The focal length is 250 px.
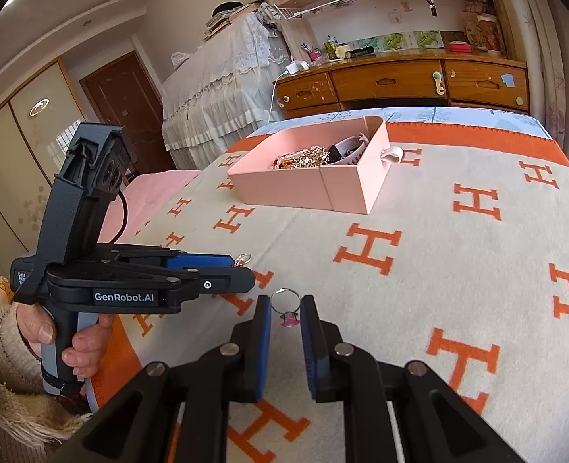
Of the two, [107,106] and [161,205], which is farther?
[107,106]

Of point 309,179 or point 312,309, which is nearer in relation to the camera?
point 312,309

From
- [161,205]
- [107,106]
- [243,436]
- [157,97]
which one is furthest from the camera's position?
[157,97]

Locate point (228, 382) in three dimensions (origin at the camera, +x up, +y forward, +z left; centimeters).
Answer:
(-4.9, 6.7, 1.8)

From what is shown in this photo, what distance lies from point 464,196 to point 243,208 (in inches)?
9.77

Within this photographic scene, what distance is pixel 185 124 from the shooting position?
5.550 feet

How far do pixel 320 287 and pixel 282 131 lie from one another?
10.15 inches

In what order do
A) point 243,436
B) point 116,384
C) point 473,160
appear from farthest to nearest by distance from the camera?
point 473,160 → point 116,384 → point 243,436

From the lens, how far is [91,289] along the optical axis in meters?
0.092

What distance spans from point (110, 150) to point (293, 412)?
0.181 meters

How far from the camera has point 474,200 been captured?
0.537 ft

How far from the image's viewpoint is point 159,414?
0.048m

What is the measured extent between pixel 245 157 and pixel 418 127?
257 mm

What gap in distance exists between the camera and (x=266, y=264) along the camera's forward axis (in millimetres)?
209

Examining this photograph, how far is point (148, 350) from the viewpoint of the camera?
18.1 cm

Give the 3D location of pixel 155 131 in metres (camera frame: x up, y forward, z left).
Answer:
(1.402, 2.831, 1.781)

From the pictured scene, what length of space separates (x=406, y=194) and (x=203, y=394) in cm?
21.8

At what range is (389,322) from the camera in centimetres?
12.8

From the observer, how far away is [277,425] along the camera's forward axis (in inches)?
4.11

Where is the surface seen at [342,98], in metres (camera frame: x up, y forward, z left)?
(0.596, 0.953, -0.260)

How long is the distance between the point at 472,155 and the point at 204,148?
178.3 cm

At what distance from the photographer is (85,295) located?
90mm

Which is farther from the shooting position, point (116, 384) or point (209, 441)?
point (116, 384)
